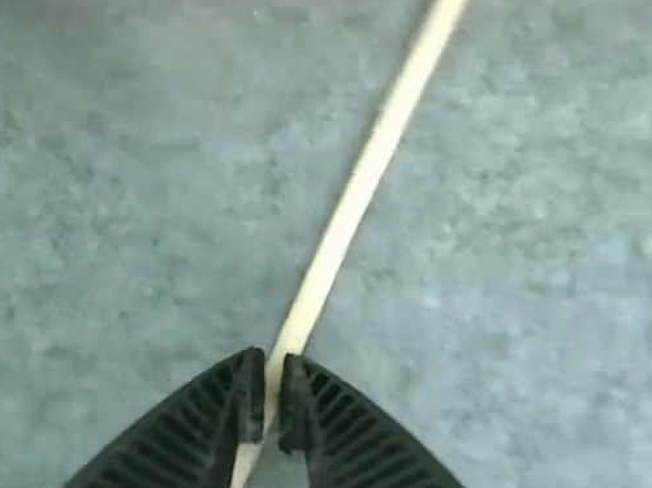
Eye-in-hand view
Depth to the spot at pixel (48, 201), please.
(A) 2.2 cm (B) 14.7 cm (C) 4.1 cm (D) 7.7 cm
(B)
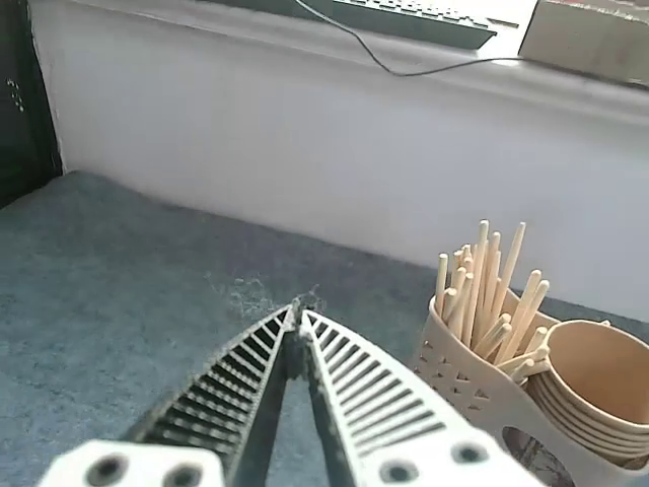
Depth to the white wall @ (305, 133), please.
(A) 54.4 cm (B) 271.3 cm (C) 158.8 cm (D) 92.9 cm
(A)
